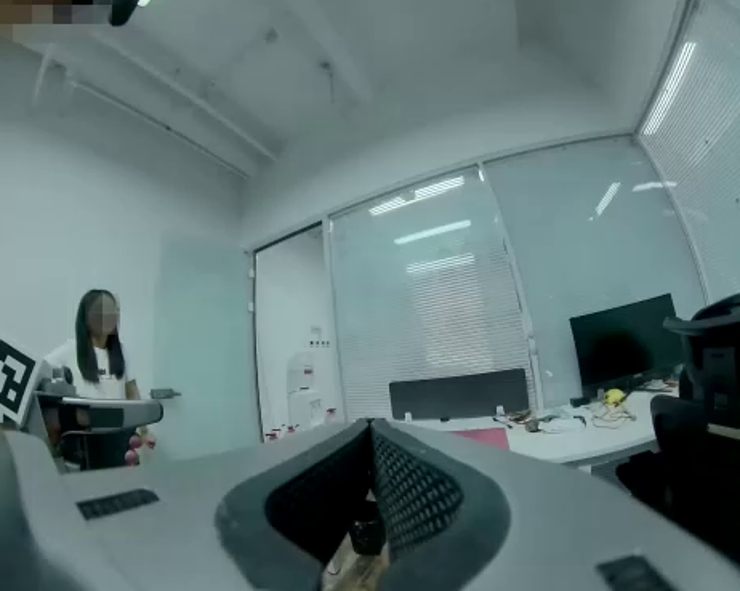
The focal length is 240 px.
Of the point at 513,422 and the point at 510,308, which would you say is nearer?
the point at 513,422

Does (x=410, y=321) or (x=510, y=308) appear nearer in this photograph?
(x=510, y=308)

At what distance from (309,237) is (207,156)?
1.47 m

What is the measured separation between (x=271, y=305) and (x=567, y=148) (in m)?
2.88

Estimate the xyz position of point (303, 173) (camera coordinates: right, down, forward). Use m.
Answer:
(-0.646, -1.183, 2.173)

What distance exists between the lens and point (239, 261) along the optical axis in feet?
7.00

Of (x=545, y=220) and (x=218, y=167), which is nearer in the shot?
(x=545, y=220)

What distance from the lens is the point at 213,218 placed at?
2.14 m

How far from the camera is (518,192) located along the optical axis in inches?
52.82

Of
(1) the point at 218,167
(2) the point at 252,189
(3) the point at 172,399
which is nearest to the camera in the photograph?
(3) the point at 172,399

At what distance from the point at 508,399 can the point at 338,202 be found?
1.83 m

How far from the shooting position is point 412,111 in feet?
5.87

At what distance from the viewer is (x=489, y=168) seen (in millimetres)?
1450

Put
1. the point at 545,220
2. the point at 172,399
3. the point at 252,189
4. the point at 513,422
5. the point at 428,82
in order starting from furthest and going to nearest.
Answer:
1. the point at 252,189
2. the point at 428,82
3. the point at 172,399
4. the point at 545,220
5. the point at 513,422

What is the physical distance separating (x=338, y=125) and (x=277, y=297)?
185.5 centimetres

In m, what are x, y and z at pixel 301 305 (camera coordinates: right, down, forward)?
(-0.729, 0.103, 2.538)

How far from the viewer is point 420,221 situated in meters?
1.60

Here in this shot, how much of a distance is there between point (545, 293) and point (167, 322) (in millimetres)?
2539

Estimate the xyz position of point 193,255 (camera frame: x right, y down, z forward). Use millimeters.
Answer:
(-1495, -343, 1779)

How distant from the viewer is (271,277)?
239.9 cm

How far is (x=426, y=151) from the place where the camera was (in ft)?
5.45

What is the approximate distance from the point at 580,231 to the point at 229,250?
8.948ft

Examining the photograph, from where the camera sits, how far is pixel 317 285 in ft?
8.27
